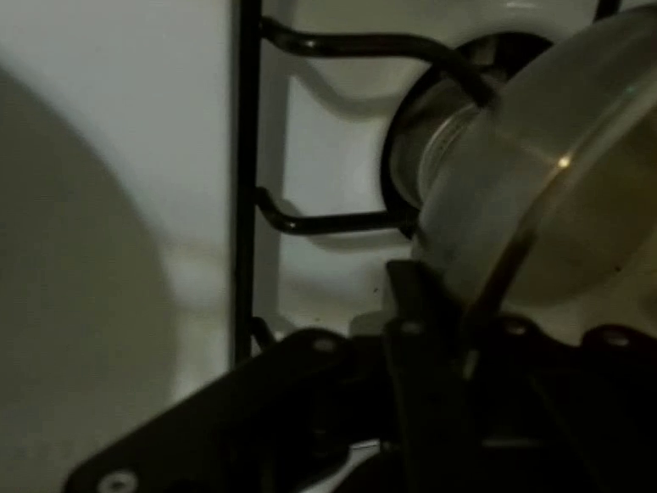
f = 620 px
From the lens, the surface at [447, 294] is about 14.6 centimeters away.
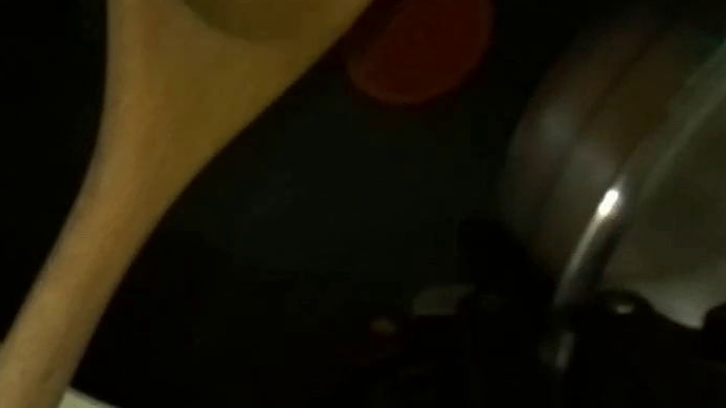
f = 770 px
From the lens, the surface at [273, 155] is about 23.8 centimeters away.
